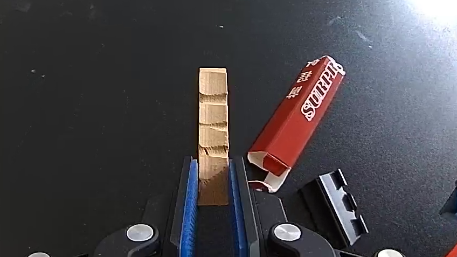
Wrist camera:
- the red wrapper camera depth (centimetres): 16.8
- the red wrapper aperture needed (centimetres): 2.4
- sensor-to-small tan strip near (x=213, y=142) distance (centimetres): 12.9
